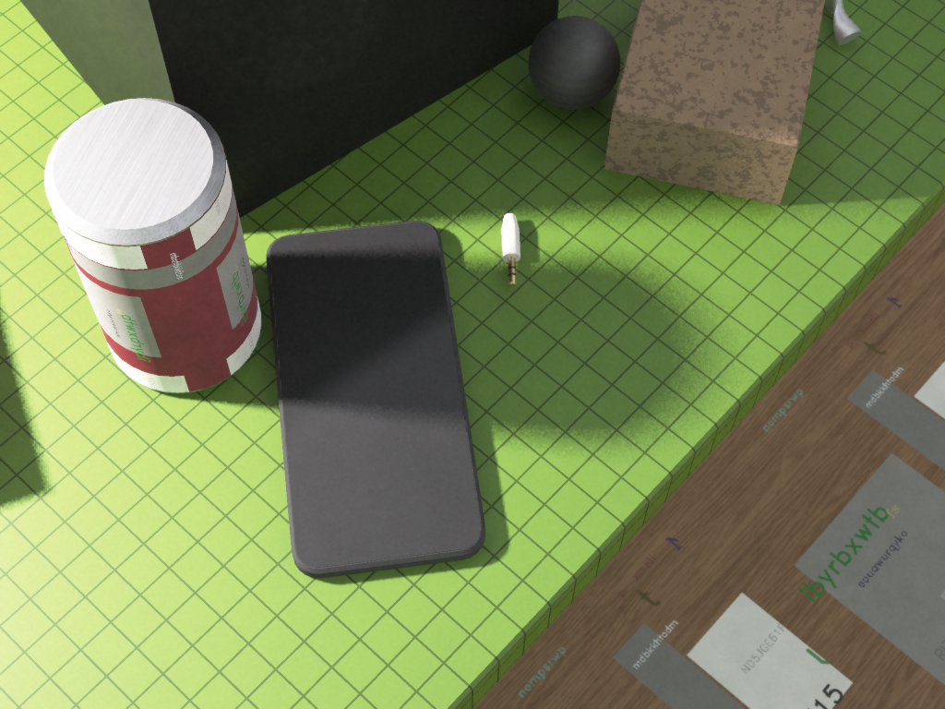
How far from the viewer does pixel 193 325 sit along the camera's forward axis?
59.5cm

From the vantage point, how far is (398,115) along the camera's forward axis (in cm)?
70.8

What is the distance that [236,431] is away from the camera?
2.083 ft

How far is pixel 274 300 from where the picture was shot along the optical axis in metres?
0.657

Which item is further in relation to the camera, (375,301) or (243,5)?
(375,301)

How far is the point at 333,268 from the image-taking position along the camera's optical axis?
2.181 feet

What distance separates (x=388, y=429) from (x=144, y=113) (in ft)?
0.531

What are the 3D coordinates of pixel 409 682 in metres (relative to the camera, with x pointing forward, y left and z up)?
(0.584, 0.024, -0.126)

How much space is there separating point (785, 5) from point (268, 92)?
241mm

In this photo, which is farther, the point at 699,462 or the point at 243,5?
the point at 699,462

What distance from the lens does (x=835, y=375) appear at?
145.5 centimetres

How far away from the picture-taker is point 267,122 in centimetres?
64.7

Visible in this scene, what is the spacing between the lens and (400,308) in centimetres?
65.5

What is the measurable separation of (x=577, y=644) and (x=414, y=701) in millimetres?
762

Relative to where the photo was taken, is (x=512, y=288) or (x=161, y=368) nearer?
(x=161, y=368)

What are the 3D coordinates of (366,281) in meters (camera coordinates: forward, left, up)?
(0.662, 0.046, 0.032)

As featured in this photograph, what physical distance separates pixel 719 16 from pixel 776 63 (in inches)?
1.41
